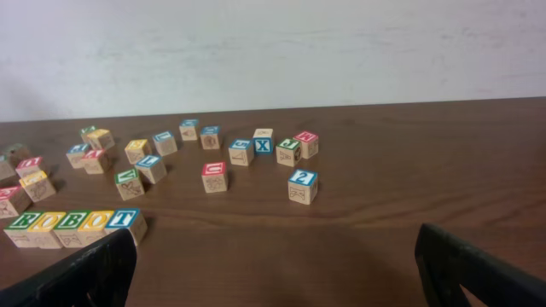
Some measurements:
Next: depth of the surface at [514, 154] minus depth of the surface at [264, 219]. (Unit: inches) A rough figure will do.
3
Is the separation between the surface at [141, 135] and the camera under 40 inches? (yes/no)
Yes.
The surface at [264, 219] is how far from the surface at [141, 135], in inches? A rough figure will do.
14
